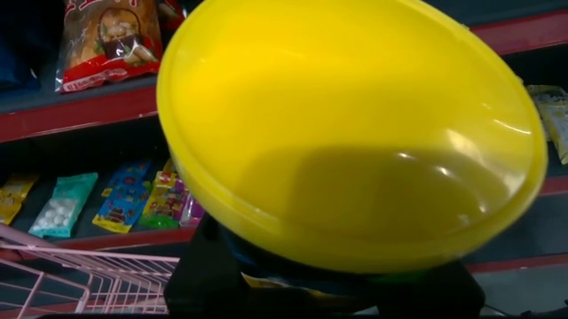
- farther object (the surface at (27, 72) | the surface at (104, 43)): The surface at (27, 72)
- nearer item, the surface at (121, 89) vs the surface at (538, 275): The surface at (121, 89)
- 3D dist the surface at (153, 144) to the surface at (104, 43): 51.0 cm
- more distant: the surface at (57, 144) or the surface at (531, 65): The surface at (57, 144)
